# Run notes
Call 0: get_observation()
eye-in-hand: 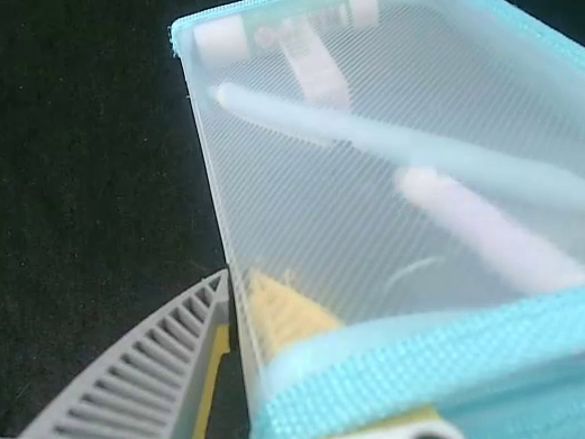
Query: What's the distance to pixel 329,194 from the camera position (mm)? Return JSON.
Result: {"estimate_mm": 184}
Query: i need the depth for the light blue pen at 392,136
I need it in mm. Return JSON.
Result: {"estimate_mm": 197}
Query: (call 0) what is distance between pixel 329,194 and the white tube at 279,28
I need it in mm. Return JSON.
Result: {"estimate_mm": 91}
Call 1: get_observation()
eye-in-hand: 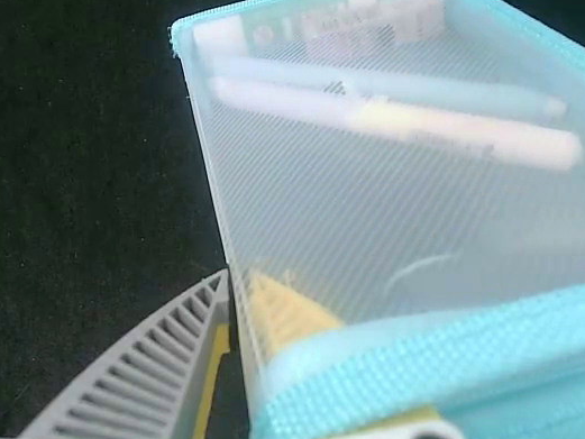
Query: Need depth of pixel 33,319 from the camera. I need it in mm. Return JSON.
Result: {"estimate_mm": 251}
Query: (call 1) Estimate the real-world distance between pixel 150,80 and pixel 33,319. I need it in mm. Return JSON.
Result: {"estimate_mm": 130}
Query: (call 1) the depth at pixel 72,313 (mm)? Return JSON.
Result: {"estimate_mm": 251}
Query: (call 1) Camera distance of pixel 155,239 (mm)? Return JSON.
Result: {"estimate_mm": 250}
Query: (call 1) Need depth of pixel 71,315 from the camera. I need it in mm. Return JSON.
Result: {"estimate_mm": 251}
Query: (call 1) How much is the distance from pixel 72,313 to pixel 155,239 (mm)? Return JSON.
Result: {"estimate_mm": 54}
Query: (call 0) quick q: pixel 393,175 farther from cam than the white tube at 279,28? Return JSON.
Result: {"estimate": false}
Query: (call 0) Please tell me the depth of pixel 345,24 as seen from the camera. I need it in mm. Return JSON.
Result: {"estimate_mm": 230}
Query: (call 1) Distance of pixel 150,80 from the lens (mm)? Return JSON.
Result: {"estimate_mm": 247}
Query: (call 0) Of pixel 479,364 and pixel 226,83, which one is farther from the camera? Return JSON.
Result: {"estimate": "pixel 226,83"}
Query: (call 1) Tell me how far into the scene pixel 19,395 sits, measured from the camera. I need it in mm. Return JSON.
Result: {"estimate_mm": 247}
